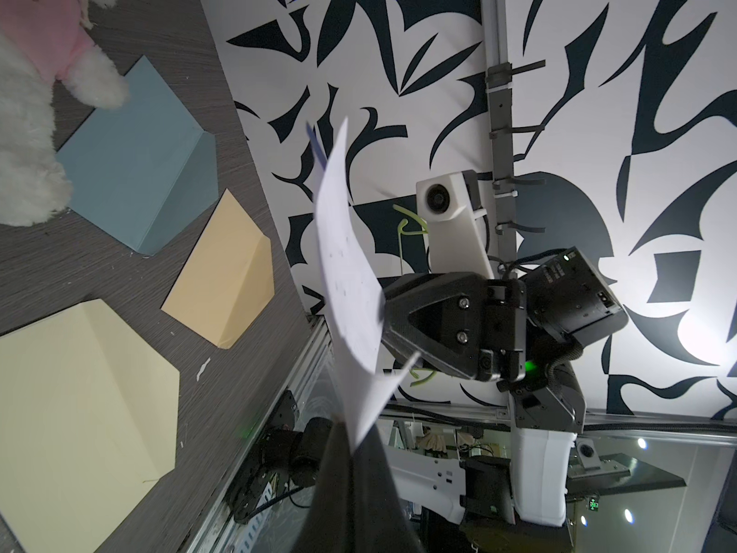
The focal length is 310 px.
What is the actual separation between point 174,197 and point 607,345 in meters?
0.806

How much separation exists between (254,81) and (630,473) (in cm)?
101.2

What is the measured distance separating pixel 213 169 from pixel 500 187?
0.461m

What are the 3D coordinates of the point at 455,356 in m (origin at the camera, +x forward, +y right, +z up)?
(0.197, 0.053, -0.046)

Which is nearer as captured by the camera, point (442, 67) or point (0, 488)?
point (0, 488)

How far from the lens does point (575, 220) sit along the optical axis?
558 millimetres

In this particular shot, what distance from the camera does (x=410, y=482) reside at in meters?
0.461

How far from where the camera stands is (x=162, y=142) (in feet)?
1.294

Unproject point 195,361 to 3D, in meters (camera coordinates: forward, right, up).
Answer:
(0.425, -0.247, -0.113)

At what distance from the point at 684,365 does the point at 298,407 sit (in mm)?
753

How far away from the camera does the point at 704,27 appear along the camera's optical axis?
42.0 centimetres

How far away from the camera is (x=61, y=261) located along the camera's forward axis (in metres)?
0.283

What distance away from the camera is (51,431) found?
269mm

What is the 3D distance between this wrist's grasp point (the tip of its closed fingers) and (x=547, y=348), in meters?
0.249

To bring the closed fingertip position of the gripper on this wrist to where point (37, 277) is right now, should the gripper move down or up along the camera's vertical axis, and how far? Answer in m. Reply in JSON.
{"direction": "up", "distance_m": 0.047}

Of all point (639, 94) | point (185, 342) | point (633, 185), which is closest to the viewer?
point (185, 342)

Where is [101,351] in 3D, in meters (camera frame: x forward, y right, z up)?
(0.313, -0.286, -0.074)

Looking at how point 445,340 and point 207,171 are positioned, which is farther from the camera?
point 207,171

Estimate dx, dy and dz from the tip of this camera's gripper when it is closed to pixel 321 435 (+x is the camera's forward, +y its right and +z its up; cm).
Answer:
(41.4, -7.4, -19.6)

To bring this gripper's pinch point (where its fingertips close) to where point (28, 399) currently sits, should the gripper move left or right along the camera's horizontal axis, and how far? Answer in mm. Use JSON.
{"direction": "left", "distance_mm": 294}

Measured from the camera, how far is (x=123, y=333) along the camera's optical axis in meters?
0.334

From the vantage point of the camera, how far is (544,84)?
0.482 m

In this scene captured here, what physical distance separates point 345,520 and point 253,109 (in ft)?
2.234

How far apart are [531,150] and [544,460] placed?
1.399 ft

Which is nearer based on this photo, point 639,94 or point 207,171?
point 207,171

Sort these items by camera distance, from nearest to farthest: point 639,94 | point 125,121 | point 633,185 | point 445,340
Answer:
point 445,340 → point 125,121 → point 639,94 → point 633,185

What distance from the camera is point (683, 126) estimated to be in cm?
47.0
